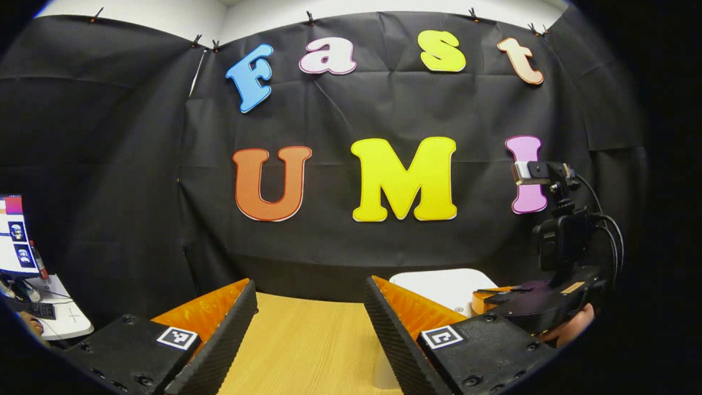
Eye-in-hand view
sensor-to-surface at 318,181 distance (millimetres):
741
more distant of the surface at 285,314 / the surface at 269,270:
surface at 269,270
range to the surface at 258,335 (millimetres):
485
